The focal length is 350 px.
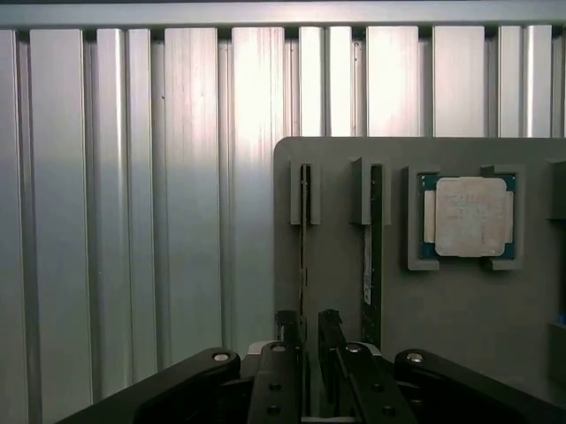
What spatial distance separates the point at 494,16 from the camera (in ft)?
0.673

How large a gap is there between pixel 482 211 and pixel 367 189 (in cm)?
6.6

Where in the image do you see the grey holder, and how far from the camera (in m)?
(442, 319), 0.201 m

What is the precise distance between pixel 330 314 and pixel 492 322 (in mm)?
116

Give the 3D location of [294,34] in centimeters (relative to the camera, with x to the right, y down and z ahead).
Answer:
(0.8, -11.1, 21.0)

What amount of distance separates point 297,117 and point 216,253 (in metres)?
0.094

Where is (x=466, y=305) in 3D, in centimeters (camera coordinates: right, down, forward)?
(10.7, 5.2, 20.0)

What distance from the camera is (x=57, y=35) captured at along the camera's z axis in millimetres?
205

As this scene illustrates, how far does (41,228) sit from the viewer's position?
20.7 cm

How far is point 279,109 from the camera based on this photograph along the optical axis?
0.676 ft

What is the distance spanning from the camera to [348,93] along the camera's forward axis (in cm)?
20.6

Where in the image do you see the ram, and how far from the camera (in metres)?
[302, 231], 0.174 metres

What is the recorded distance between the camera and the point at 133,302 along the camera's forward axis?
0.208m

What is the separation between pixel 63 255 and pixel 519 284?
27.0 centimetres

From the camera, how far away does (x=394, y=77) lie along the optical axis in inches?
8.11

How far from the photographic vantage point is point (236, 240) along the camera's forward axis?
206 millimetres
